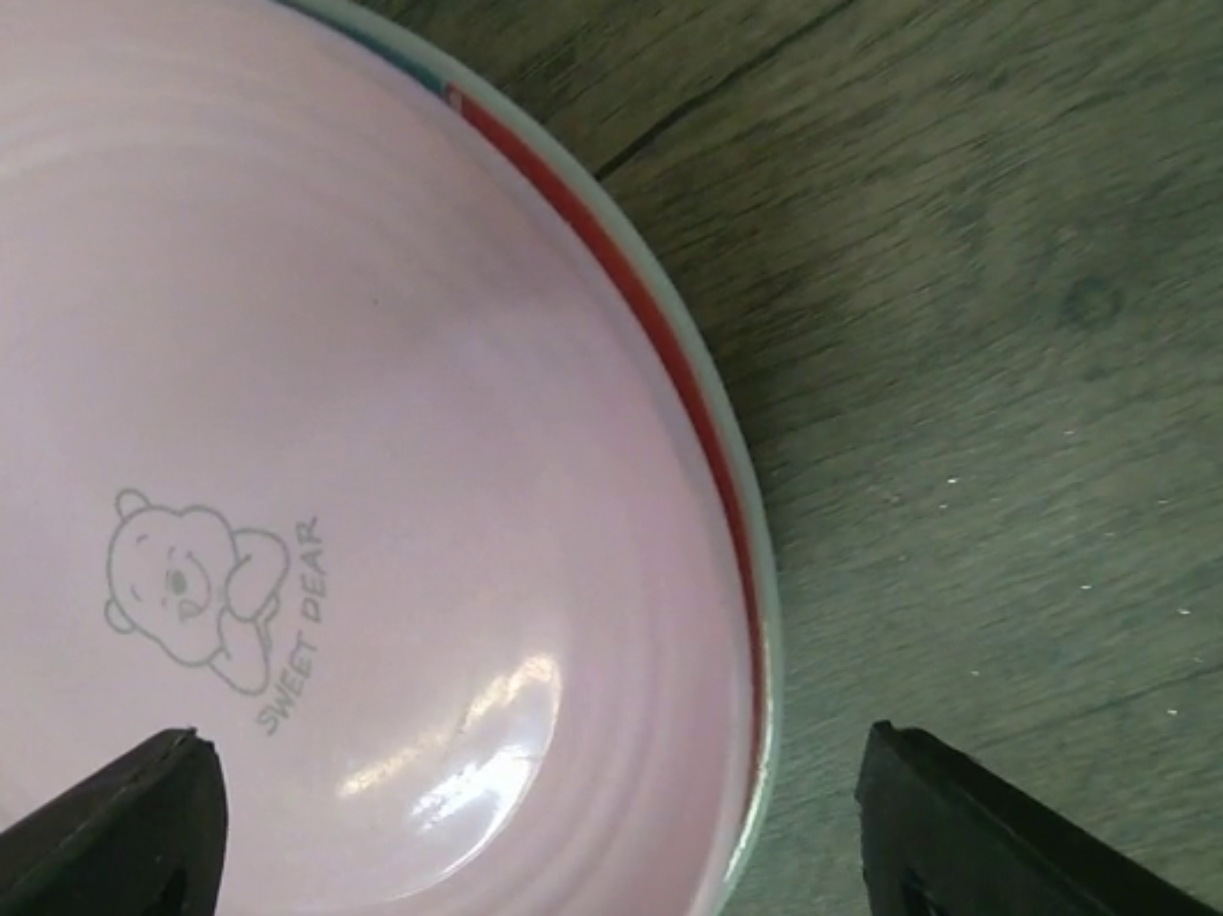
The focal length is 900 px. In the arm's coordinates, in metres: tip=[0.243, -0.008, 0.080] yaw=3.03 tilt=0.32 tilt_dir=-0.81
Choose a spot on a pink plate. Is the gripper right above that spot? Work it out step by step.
Pink plate: pixel (224, 411)
Going straight down, the gripper lands at: (614, 616)
Error right in the image ≈ -0.069 m
Error up in the image ≈ 0.029 m
Image right, in the arm's axes = (cos(yaw), sin(yaw)) = (cos(3.03), sin(3.03)) = (-0.994, 0.111)
Image up, in the arm's axes = (-sin(yaw), cos(yaw)) = (-0.111, -0.994)
Move = error right × image right + error up × image up = -0.069 × (-0.994, 0.111) + 0.029 × (-0.111, -0.994) = (0.065, -0.036) m
New position = tip + move = (0.243, -0.008) + (0.065, -0.036) = (0.308, -0.044) m
Distance to move = √(0.065² + (-0.036)²) = 0.074 m
Lined up (within 0.02 m)? 0.074 ≥ 0.02, so no
